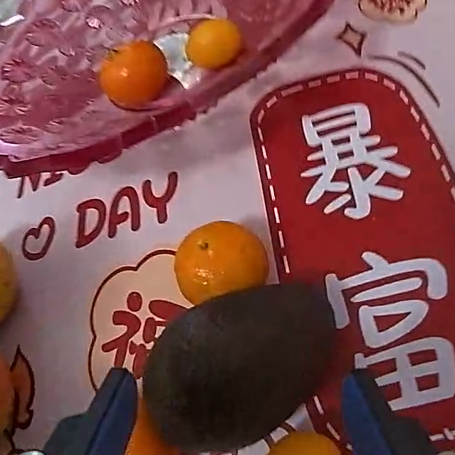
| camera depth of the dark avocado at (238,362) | 143 mm. |
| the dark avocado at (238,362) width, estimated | 52 mm. |
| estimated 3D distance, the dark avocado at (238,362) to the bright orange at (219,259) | 50 mm. |
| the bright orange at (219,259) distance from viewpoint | 178 mm. |
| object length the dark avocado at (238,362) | 78 mm. |
